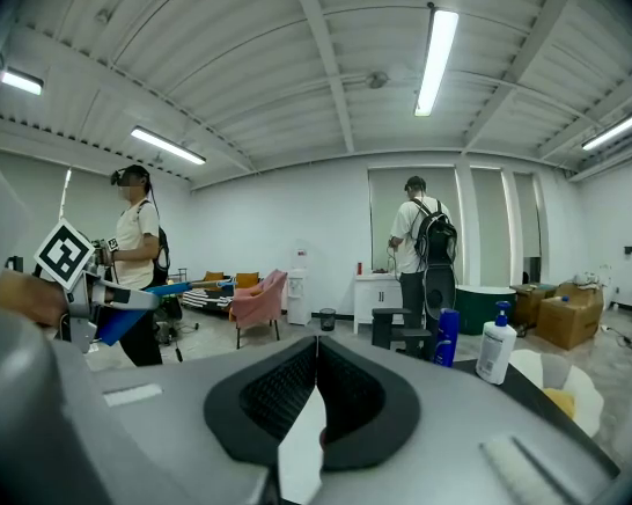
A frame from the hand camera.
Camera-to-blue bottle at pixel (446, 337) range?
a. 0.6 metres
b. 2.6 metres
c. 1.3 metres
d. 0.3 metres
d. 0.3 metres

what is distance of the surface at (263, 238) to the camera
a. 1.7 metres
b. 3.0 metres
b. 3.0 metres

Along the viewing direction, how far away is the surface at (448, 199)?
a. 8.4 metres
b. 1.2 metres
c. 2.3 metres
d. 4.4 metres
c. 2.3 metres

